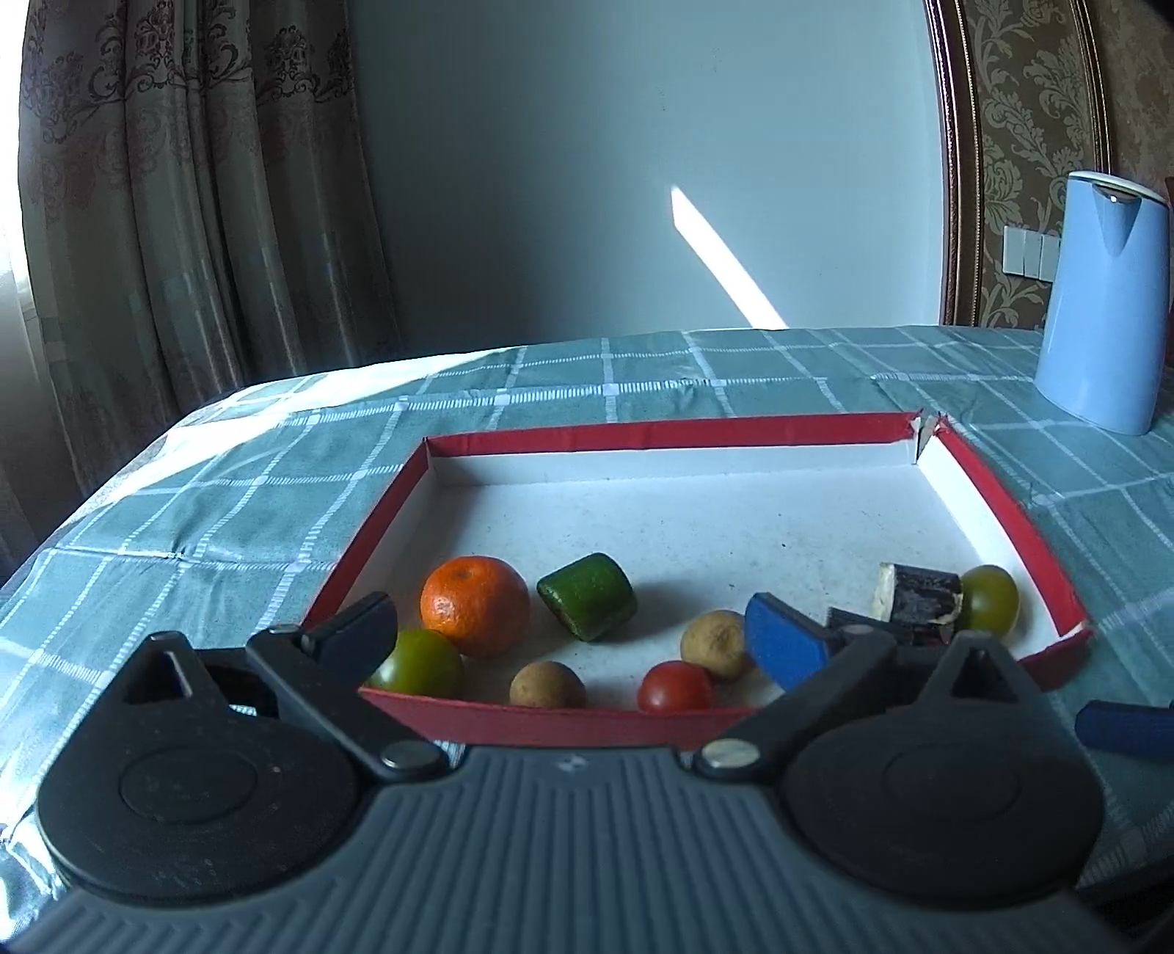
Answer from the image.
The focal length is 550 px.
open gripper how much for the cut green fruit at column 588, row 594? (in cm) A rough figure will do.
3cm.

How much distance separates the camera from the green tomato at column 988, row 588? (in cm) A rough figure will do.
17cm.

What depth does the camera see the cut green fruit at column 588, row 594 at? (in cm) A rough figure will do.
20cm.

